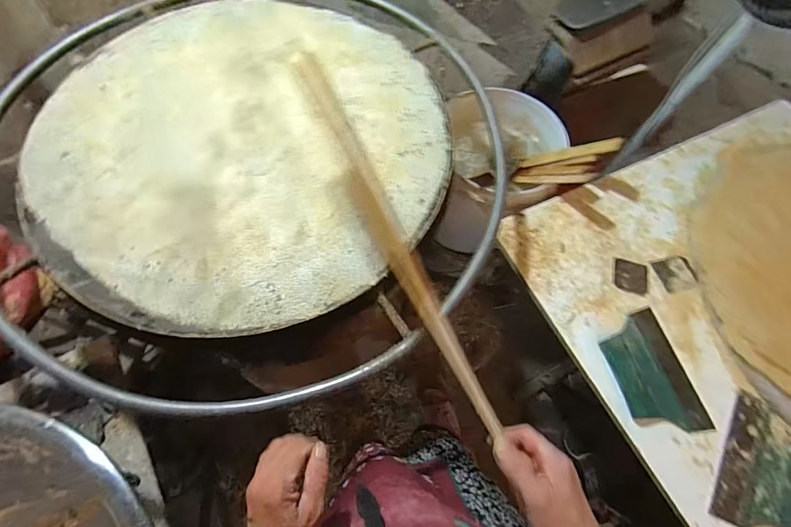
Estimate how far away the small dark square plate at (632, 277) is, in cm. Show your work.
Opposite edges: (630, 261), (630, 293)
Physical span ≈ 5.8 cm
Apparent span = 293 − 261 = 32 px
Focal length ≈ 400 px
Depth = focal length × physical span ÷ apparent span = 400 × 5.8 ÷ 32 = 72.5 cm
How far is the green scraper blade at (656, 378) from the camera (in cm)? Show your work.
Opposite edges: (629, 316), (692, 433)
Physical span ≈ 21.5 cm
Apparent span = √((692 − 629)² + (433 − 316)²) = 133 px
Depth = focal length × physical span ÷ apparent span = 400 × 21.5 ÷ 133 = 64.7 cm
